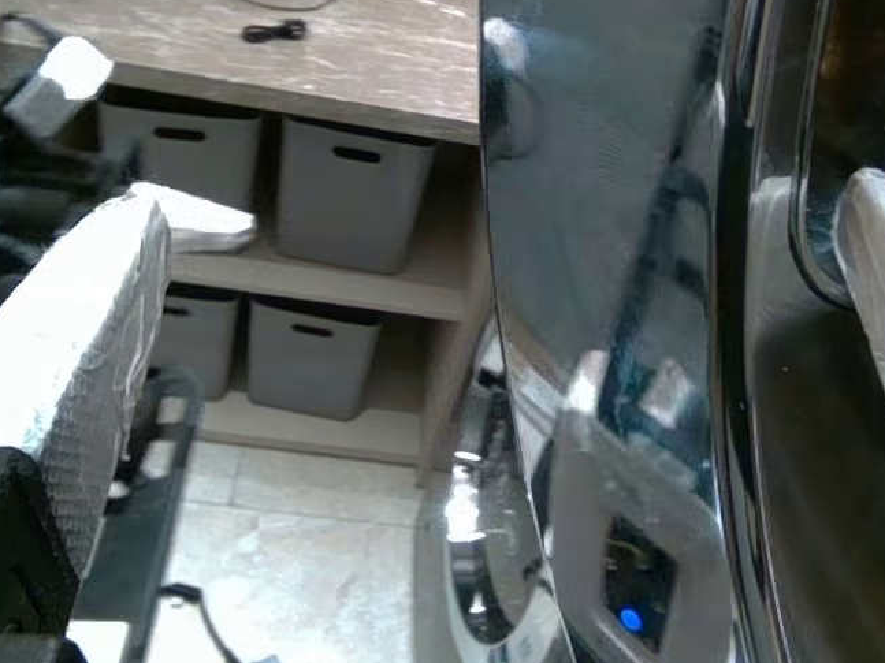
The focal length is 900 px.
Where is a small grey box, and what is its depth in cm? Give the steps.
Pixel: (311, 341)
Edge pixels: (250, 349), (368, 368)
Apparent size = sqrt((368 - 250)^2 + (368 - 349)^2) = 120 px
Real size ≈ 23.5 cm
Distance = focal length * real size / apparent size = 900 * 23.5 / 120 = 176.2 cm
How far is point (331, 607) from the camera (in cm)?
158.9
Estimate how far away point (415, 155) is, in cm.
144.6
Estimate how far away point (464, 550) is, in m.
1.276
